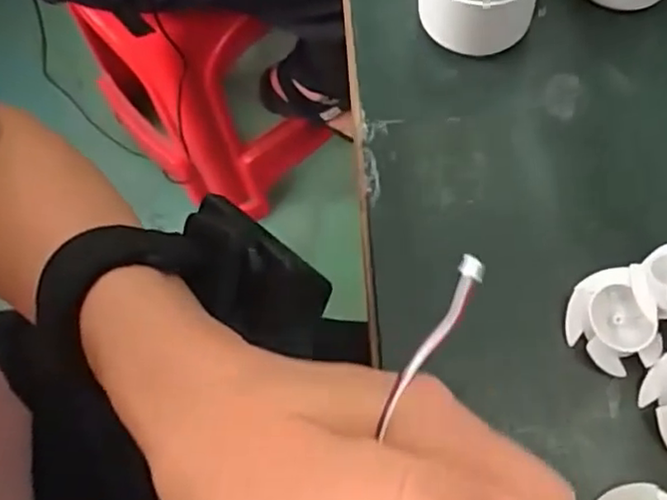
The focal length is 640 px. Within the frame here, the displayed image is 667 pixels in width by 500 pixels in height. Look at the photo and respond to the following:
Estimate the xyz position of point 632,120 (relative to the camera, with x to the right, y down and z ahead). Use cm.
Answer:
(15.0, -6.5, 29.4)

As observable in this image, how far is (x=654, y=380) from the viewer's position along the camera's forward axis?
241 millimetres

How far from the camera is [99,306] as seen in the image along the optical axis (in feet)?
0.726

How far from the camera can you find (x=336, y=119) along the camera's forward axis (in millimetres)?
900

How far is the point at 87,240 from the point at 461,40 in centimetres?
18.3

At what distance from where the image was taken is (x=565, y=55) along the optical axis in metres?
0.301

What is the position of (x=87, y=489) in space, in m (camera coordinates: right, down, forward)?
(-0.128, 0.127, 0.399)

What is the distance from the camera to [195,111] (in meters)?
0.822

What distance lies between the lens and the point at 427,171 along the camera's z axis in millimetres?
287

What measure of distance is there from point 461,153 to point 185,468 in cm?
17.5

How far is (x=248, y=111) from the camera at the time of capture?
4.018 feet

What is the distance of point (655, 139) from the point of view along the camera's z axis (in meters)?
0.290

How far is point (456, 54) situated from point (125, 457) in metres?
0.287

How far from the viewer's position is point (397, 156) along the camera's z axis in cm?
29.0

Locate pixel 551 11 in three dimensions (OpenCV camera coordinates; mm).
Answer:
(116, -128, 314)
